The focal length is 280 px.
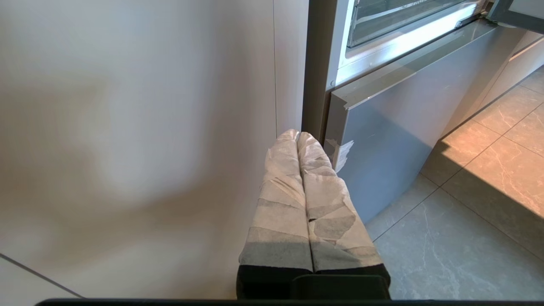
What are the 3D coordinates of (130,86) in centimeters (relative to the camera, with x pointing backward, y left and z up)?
(-33.6, 17.0, 8.3)

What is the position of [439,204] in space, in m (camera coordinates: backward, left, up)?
(-1.274, -0.776, -0.228)

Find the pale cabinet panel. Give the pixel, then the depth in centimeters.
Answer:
(128, 127), 36.6 centimeters

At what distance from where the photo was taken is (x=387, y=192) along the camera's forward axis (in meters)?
1.087

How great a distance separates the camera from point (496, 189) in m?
1.321

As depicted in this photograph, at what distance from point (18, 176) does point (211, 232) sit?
40.0cm

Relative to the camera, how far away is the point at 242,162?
564 mm

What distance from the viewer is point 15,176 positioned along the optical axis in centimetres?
32.0

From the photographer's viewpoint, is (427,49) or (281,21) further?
(427,49)

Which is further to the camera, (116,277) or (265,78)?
(116,277)

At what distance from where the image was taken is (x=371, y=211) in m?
1.110

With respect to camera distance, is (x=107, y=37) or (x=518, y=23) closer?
(x=107, y=37)

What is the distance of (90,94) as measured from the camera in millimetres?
314

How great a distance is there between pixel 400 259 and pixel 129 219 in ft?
3.424

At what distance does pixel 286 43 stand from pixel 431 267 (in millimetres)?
1087

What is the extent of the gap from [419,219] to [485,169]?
51.2 cm

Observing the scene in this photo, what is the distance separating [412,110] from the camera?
709mm

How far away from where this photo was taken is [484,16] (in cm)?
75.6
